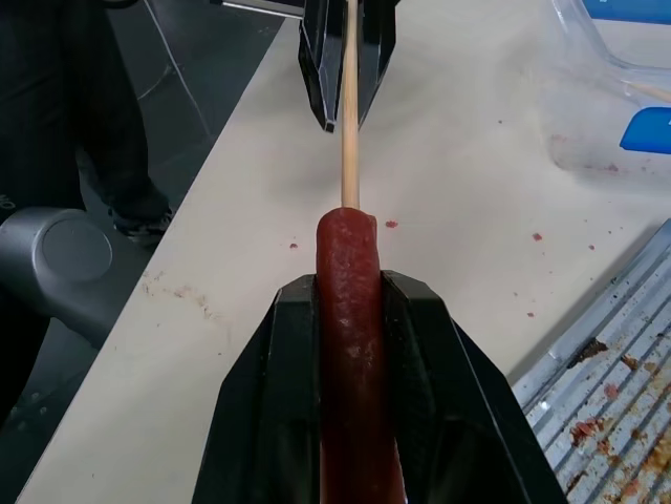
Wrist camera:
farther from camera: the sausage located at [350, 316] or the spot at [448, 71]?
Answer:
the spot at [448, 71]
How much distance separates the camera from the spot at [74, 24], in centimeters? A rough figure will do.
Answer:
about 62 cm
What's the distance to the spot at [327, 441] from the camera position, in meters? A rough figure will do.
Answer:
about 0.08 m
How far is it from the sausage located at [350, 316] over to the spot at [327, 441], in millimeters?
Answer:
about 24 mm
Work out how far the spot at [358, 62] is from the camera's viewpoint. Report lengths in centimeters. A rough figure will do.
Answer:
about 14 cm
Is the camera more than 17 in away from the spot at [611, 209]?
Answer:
no
